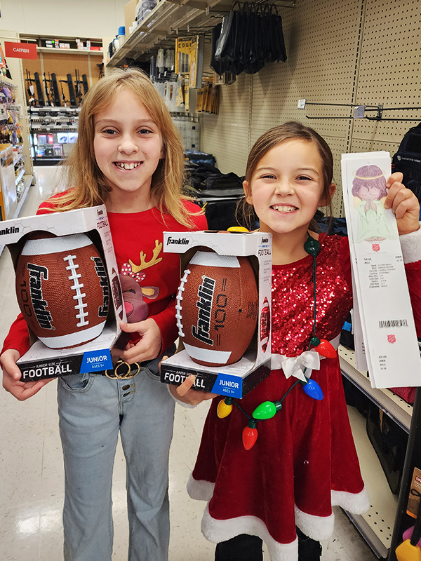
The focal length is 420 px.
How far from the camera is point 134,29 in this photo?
4309 millimetres

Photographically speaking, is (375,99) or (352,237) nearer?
(352,237)

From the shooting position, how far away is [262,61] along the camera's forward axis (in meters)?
2.95

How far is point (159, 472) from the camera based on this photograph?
117 cm

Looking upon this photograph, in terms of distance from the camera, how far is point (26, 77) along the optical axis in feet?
37.9

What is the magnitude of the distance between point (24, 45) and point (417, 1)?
287 inches

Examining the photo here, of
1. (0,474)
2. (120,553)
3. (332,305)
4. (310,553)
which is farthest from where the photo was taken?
(0,474)

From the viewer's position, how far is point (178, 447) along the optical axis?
2.11m

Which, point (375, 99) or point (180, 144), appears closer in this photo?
point (180, 144)

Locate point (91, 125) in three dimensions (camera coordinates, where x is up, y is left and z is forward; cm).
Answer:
(37, 29, 102)

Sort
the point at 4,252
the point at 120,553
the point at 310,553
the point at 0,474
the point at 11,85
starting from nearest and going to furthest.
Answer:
1. the point at 310,553
2. the point at 120,553
3. the point at 0,474
4. the point at 4,252
5. the point at 11,85

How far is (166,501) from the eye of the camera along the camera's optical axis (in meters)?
1.23

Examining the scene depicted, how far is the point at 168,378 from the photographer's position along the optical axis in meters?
0.83

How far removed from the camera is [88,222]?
823 millimetres

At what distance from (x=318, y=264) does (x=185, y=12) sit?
3.24 m

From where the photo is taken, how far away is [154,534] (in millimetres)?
1194

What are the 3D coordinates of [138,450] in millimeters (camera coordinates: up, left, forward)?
(-461, 195, 1146)

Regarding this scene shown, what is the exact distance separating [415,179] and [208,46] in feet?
12.5

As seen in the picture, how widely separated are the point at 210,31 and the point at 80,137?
3.48 meters

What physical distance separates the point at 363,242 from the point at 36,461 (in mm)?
1863

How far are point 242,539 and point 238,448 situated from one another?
0.38 meters

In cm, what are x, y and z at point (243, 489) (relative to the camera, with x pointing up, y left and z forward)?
(-53, -8, 107)

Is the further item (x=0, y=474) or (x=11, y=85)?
(x=11, y=85)
